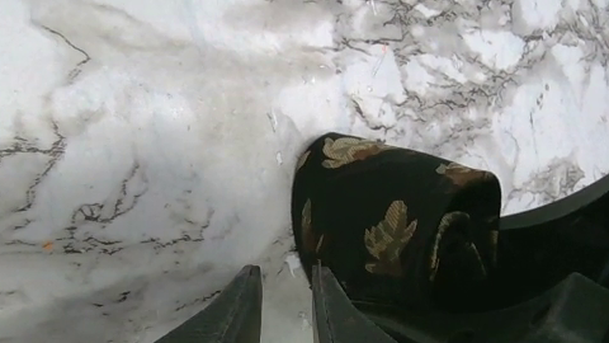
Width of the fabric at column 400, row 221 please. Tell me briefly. roughly 0.058m
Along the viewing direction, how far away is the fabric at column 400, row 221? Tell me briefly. The depth is 0.173m.
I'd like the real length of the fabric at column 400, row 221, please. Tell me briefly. It comes to about 0.082m.
